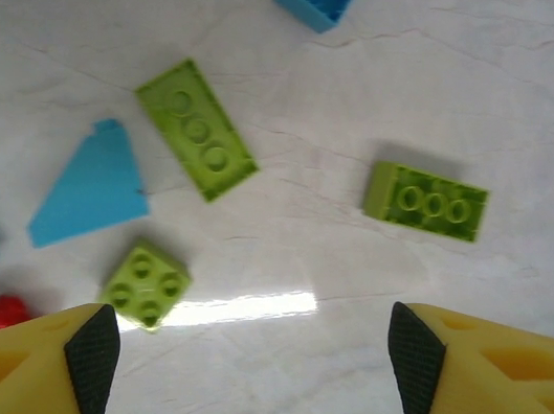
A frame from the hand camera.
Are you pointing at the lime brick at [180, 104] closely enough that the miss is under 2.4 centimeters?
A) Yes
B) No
B) No

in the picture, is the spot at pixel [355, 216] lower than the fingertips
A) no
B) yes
A) no

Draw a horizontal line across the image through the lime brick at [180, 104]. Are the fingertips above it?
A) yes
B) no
B) no

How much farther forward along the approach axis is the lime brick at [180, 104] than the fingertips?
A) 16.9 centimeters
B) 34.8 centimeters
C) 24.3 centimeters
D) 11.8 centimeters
D) 11.8 centimeters

